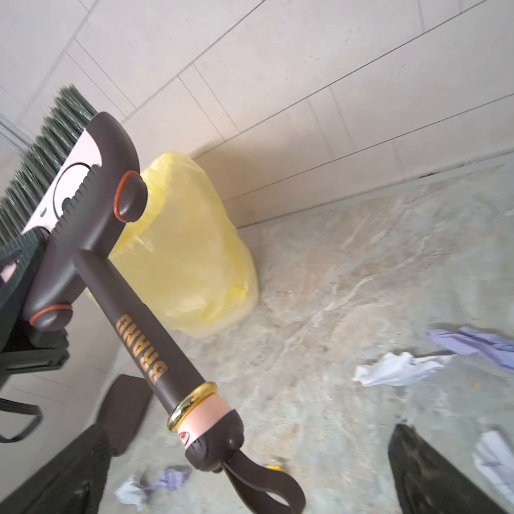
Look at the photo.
The yellow bag at pixel (180,255) lies roughly 33.3 centimetres from the fingertips.
Looking down the gripper's axis, the fingertips are behind the lilac scrap at pixel (469,341) by 18.9 centimetres.
The TCP must translate sideways to align with the lilac scrap at pixel (469,341), by 25.4 centimetres to the right.
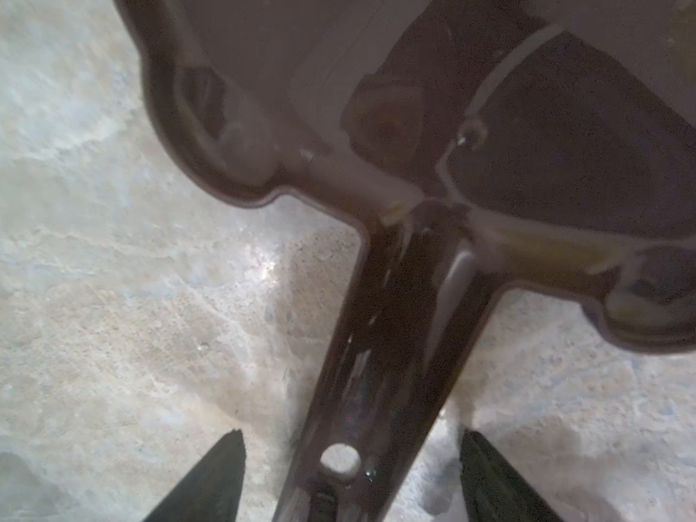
The dark brown dustpan at pixel (366,82) lies roughly 9.0 centimetres from the fingertips.
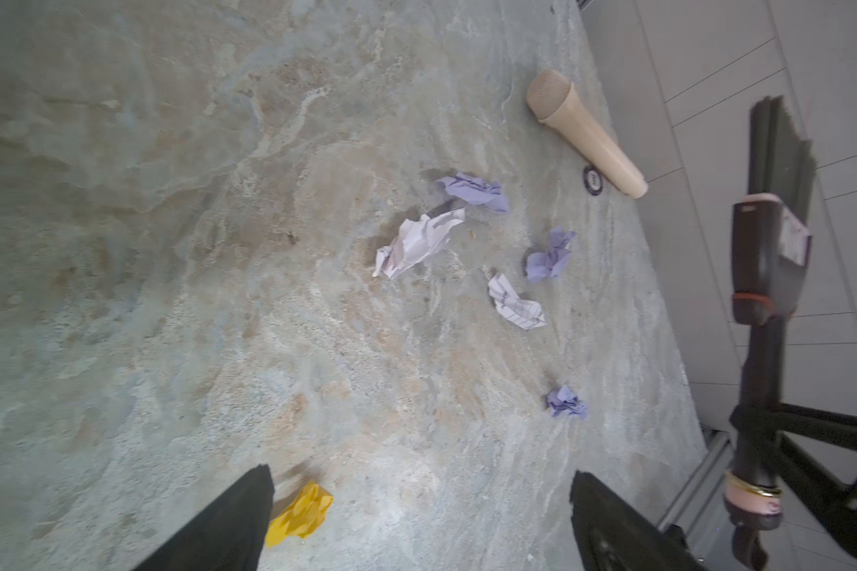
The yellow bag at pixel (302,517) lies roughly 16.5 centimetres from the fingertips.
